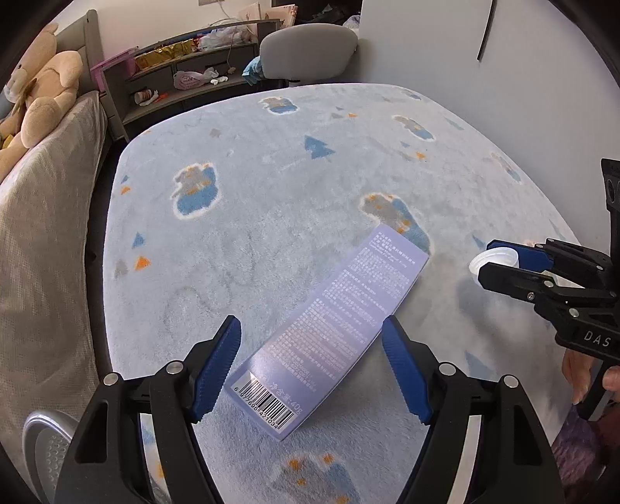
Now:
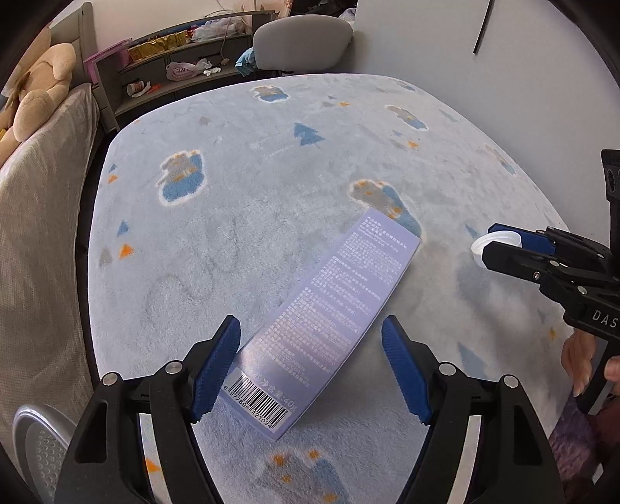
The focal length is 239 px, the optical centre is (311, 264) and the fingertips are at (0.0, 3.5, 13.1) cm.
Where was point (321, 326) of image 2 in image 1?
[330, 336]
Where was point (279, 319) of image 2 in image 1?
[291, 327]
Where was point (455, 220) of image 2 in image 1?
[462, 231]
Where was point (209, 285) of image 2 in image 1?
[227, 298]
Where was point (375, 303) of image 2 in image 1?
[382, 316]
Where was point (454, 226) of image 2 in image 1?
[461, 238]
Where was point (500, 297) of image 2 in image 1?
[504, 307]
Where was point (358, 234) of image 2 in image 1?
[369, 249]
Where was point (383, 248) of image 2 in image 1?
[392, 263]
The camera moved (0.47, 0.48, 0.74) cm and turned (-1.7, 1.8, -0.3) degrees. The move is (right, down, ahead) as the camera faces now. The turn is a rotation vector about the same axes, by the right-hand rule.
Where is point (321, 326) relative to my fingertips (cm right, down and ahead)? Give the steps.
In image 1: (330, 336)
Lens distortion: small
With the camera's turn undone = (330, 336) rotated by (1.7, -1.8, 0.3) degrees = (322, 328)
Shift in y = 328 - 326 = 2 px, too small to triangulate
Estimated depth ≈ 11.7 cm
Right of the camera = (x - centre x) × depth / focal length = (321 - 311) × 11.7 / 239 = 0.5 cm
Down from the camera = (y - centre y) × depth / focal length = (326 - 264) × 11.7 / 239 = 3.0 cm
Offset = (right, down, depth) - fingertips = (0.5, 3.0, 11.7) - (0.0, 3.5, 13.1) = (0.5, -0.5, -1.4) cm
Between the fingers? yes
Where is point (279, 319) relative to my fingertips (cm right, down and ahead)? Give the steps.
In image 1: (291, 327)
Lens distortion: small
With the camera's turn undone = (291, 327) rotated by (1.7, -1.8, 0.3) degrees = (283, 320)
Shift in x = 283 - 279 = 4 px, too small to triangulate
Estimated depth ≈ 11.7 cm
Right of the camera = (x - centre x) × depth / focal length = (279 - 311) × 11.7 / 239 = -1.6 cm
Down from the camera = (y - centre y) × depth / focal length = (319 - 264) × 11.7 / 239 = 2.7 cm
Offset = (right, down, depth) - fingertips = (-1.6, 2.7, 11.7) - (0.0, 3.5, 13.1) = (-1.6, -0.8, -1.4) cm
Between the fingers? maybe
